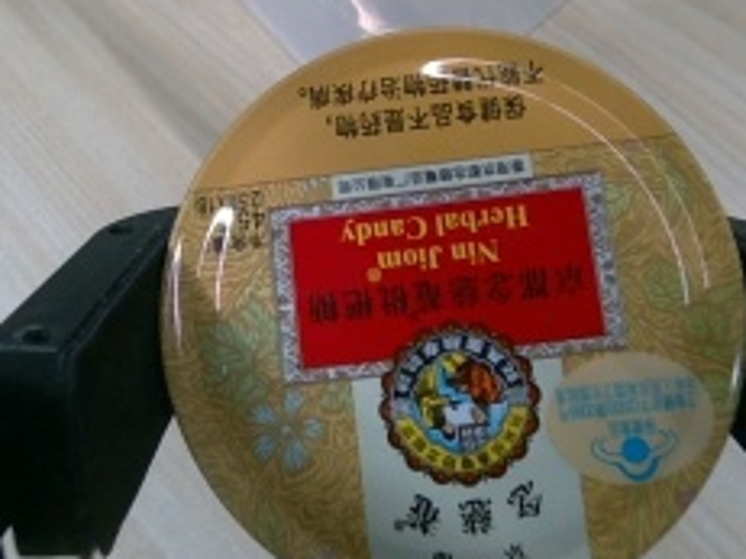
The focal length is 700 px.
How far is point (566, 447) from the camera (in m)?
0.075
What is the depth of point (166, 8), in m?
0.245
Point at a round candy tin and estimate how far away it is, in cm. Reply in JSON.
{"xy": [456, 318], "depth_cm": 7.7}
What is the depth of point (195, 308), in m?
0.078
